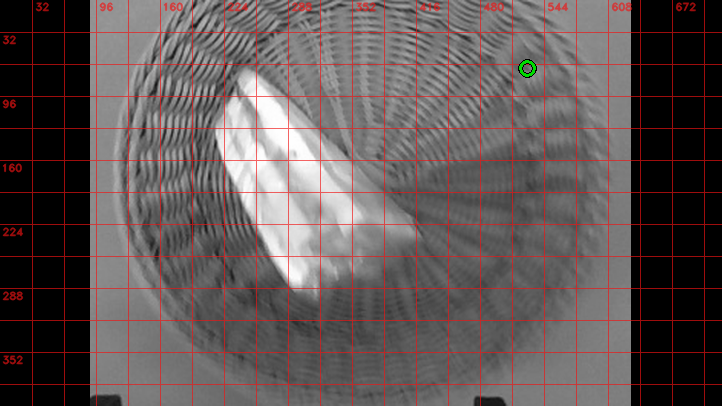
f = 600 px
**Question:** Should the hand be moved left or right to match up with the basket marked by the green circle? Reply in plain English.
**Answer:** It's right for the basket marked by the green circle.

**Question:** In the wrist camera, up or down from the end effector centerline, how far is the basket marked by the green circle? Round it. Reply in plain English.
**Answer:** Moving 0.11 metres up aligns it.

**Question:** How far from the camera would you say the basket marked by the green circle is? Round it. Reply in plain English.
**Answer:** Somewhere near 0.36 metres.

